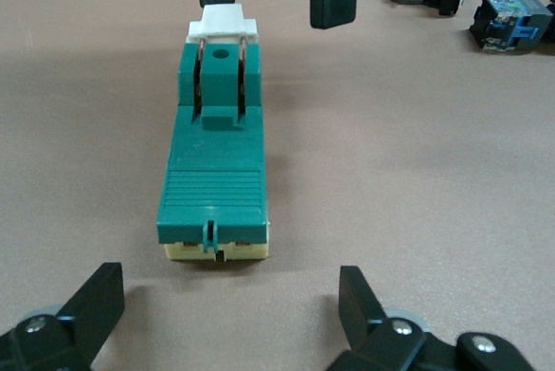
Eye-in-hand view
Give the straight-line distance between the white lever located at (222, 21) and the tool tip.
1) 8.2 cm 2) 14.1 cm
2) 14.1 cm
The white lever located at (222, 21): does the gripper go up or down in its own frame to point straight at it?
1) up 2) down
1) up
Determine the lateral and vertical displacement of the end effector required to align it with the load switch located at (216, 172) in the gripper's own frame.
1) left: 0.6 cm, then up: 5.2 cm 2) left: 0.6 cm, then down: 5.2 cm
1) left: 0.6 cm, then up: 5.2 cm
